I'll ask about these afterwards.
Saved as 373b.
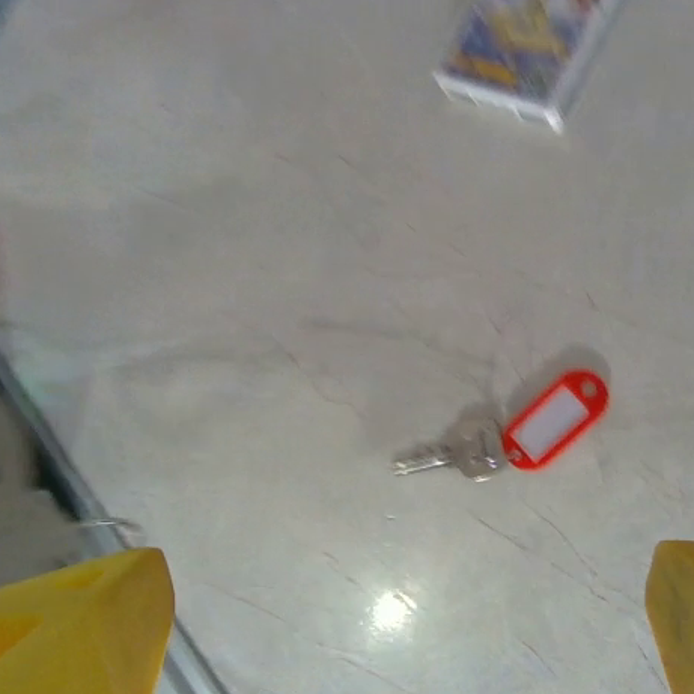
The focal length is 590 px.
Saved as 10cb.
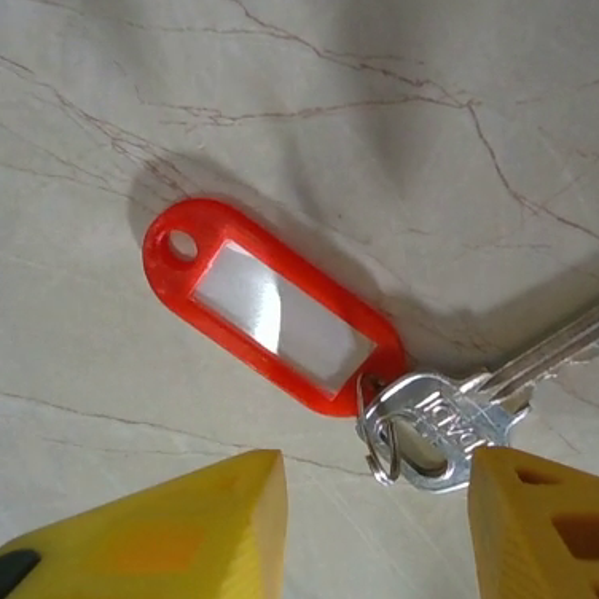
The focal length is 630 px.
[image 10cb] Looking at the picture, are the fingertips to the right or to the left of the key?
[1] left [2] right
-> [1]
